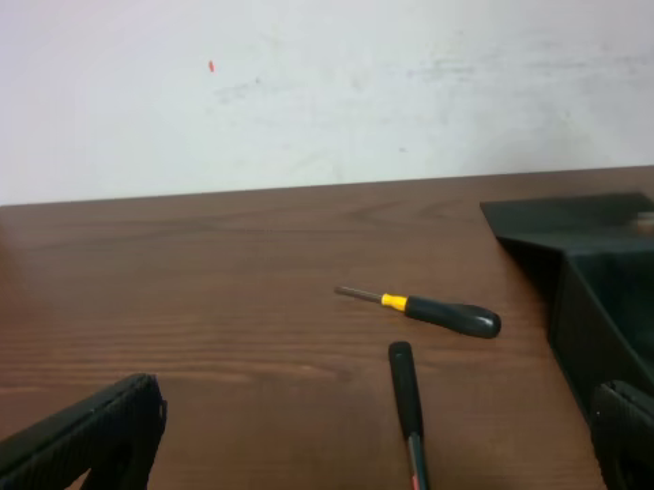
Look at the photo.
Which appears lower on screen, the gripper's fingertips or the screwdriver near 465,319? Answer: the gripper's fingertips
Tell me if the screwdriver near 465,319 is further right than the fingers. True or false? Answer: true
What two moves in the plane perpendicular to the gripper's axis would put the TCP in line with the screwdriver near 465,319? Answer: right by 6.7 centimeters, down by 13.1 centimeters
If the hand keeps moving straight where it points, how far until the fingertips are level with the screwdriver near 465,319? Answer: 21.5 centimeters
